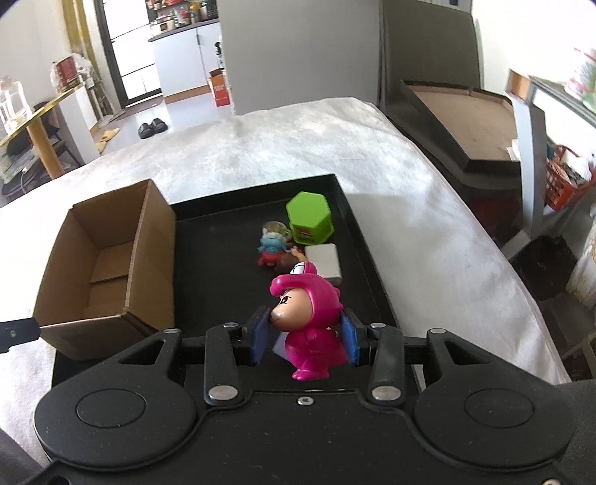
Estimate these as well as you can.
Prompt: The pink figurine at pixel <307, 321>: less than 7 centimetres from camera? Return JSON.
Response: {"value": false}

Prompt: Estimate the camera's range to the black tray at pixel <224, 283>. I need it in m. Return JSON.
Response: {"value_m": 0.315}

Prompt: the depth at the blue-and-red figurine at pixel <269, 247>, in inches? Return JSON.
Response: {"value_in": 12.7}

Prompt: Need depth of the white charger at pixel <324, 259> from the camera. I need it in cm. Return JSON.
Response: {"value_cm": 30.9}

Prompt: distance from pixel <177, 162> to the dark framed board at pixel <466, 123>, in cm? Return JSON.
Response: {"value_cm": 67.1}

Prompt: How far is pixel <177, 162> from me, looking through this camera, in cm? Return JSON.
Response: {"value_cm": 54.0}

